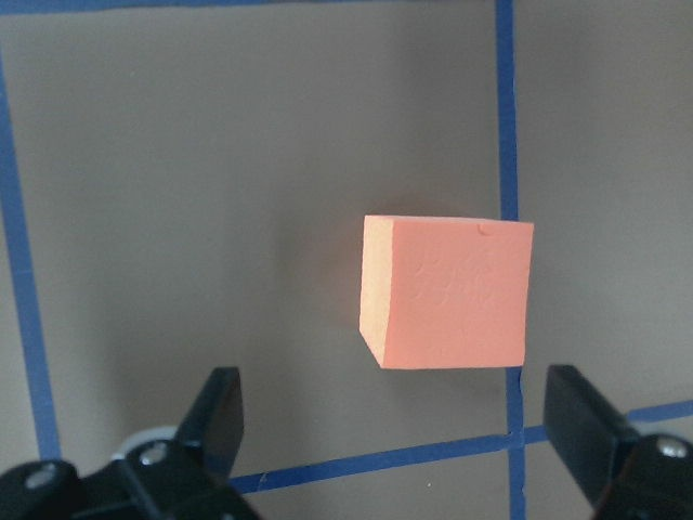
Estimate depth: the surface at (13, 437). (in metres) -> 0.242 m
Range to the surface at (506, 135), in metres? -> 0.264 m
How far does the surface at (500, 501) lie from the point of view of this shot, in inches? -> 11.3 in
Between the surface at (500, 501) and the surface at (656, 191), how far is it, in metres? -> 0.195 m
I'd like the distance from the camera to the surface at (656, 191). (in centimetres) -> 28.1 cm
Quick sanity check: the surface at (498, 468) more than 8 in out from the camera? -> Yes
